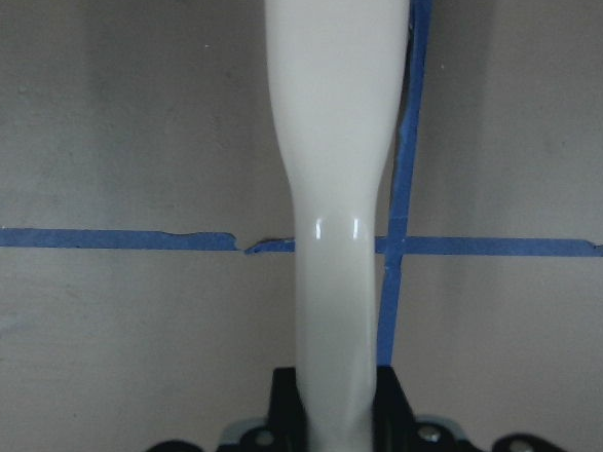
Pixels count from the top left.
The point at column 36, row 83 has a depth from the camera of 22 centimetres.
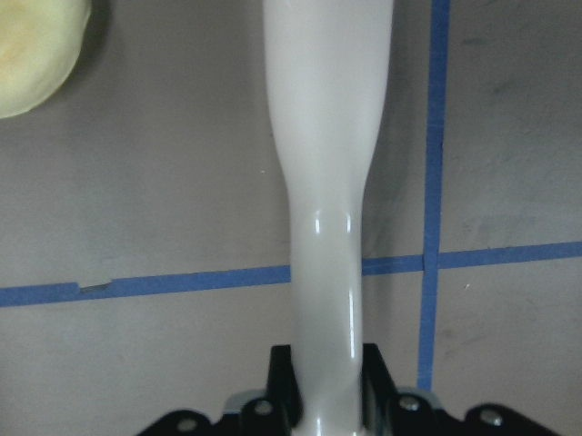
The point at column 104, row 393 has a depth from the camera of 22 centimetres.
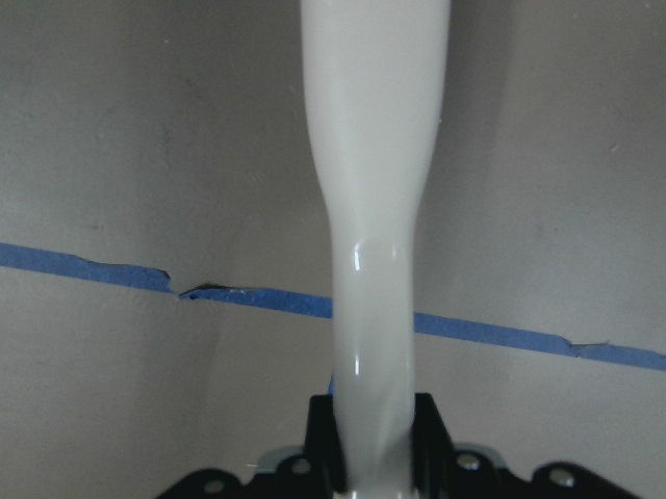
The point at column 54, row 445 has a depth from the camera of 22 centimetres.
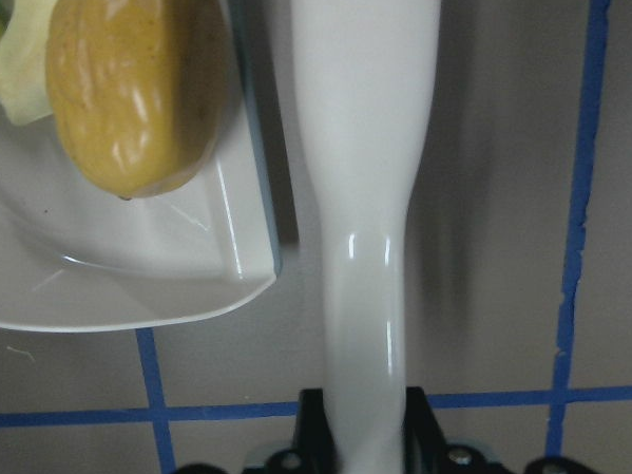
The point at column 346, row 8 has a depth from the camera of 13 centimetres.
